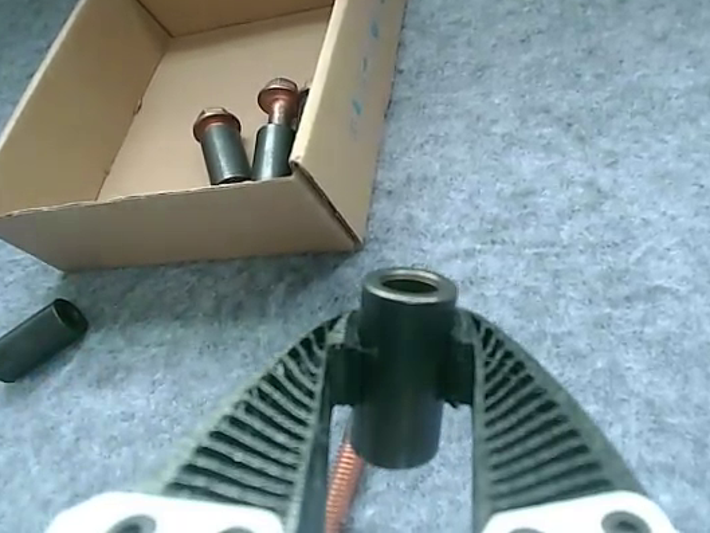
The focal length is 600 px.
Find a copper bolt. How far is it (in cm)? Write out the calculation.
Pixel: (278, 97)
Endpoints: (278, 78), (278, 124)
Size in the image = 124 - 78 = 46 px
True size ≈ 2.1 cm
Distance = focal length · true size / size in the image = 600 · 2.1 / 46 = 27.4 cm
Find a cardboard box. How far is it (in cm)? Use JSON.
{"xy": [176, 30], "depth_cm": 34.2}
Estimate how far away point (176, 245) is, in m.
0.239
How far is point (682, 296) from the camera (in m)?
0.184
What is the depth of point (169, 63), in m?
0.335
